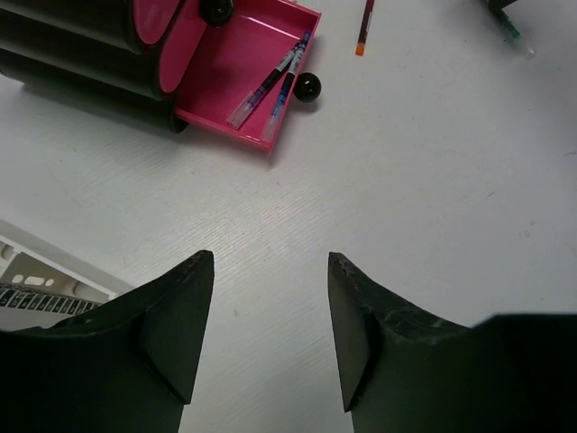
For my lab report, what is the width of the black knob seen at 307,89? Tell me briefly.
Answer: roughly 1.1 inches
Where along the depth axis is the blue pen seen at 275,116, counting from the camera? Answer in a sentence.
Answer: The blue pen seen at 275,116 sits about 14.7 inches away.
